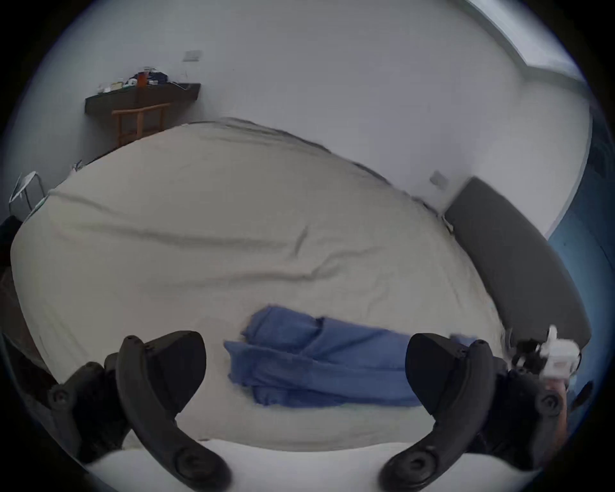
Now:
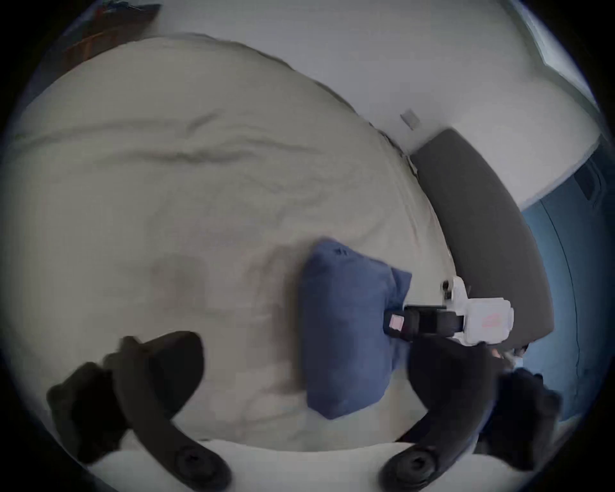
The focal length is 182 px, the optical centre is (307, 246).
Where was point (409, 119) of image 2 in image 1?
[438, 181]
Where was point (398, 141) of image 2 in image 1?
[432, 204]
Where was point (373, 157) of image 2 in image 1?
[415, 235]
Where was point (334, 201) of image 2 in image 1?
[396, 292]
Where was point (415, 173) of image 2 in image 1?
[452, 231]
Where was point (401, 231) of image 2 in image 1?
[444, 299]
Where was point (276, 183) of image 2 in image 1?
[361, 288]
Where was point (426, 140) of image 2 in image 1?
[456, 195]
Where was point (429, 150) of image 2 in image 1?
[460, 204]
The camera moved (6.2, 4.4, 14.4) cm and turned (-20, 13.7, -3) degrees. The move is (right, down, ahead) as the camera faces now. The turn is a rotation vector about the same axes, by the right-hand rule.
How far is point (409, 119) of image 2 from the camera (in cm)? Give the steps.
Same point in image 1: (438, 181)
Lens distortion: too large to triangulate
Depth: about 98.0 cm
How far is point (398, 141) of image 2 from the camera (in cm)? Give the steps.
Same point in image 1: (432, 204)
Lens distortion: too large to triangulate
Depth: about 116.1 cm
